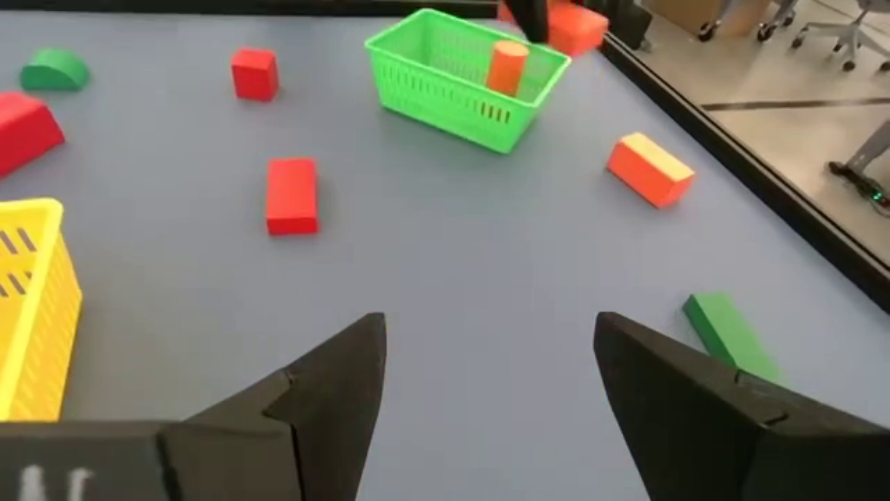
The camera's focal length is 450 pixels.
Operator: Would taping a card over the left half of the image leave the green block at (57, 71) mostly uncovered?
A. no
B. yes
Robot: A
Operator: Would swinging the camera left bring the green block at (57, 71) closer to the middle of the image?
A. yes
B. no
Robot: A
